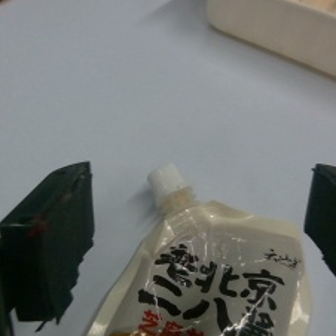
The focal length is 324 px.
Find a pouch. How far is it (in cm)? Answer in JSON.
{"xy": [219, 286], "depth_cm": 14.7}
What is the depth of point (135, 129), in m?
0.223
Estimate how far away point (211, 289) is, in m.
0.146
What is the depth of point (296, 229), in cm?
18.1
